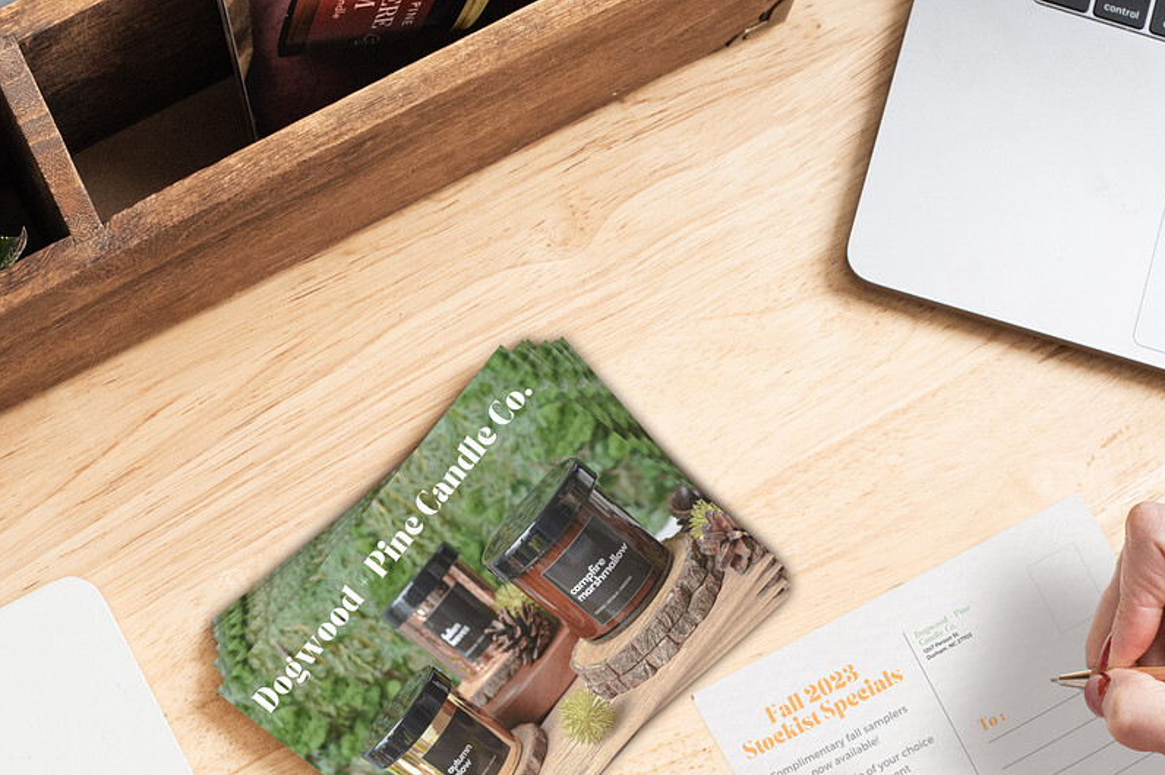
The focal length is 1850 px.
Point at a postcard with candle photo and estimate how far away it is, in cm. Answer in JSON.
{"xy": [498, 617], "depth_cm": 61.0}
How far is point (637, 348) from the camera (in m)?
0.628
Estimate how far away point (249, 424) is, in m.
0.614
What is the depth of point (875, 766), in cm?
62.2
